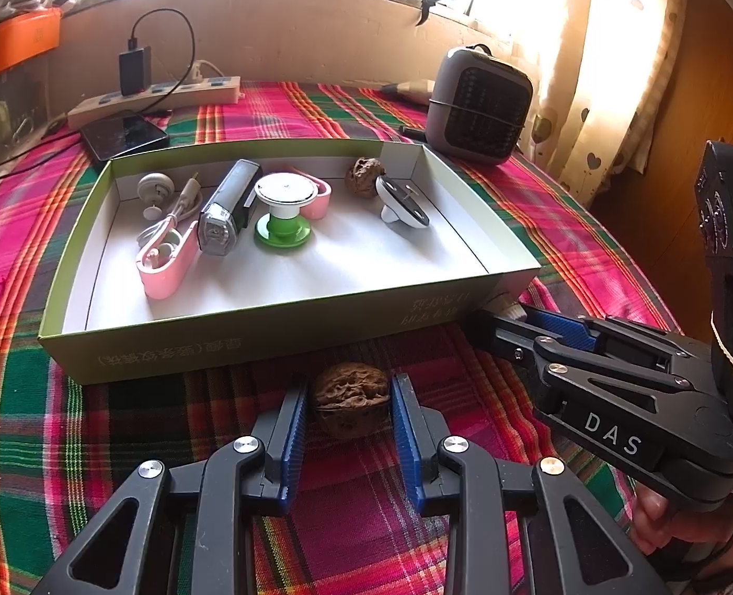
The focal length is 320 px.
Q: Which of the two, the spot at pixel (444,371) or the shallow cardboard box at (266,336), is further from the camera?
A: The spot at pixel (444,371)
Q: Quick one: depth of the walnut at (351,399)?
A: 106 mm
Q: Compute the depth of the spot at pixel (167,465) in camera coordinates.
A: 91 mm
Q: If you measured straight from the shallow cardboard box at (266,336) to the walnut at (351,399) with a ruler, what would you get?
A: 39 mm
Q: From where the camera is, is the spot at pixel (229,94) the more distant one compared to the spot at pixel (458,440)? Return a boolean.
A: True
Q: Camera-to-spot at pixel (409,516) range?
A: 100 mm
Q: Depth comparison between the spot at pixel (191,325) and the spot at pixel (279,155): which is farther?
A: The spot at pixel (279,155)
